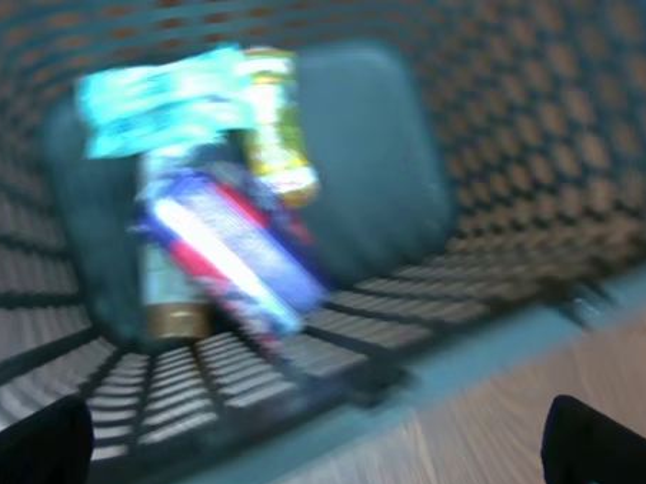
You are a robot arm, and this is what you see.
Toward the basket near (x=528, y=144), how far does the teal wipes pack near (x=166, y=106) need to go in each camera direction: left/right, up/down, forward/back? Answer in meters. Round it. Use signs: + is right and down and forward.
[0.30, 0.03, 0.00]
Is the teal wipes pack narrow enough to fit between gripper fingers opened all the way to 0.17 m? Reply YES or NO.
YES
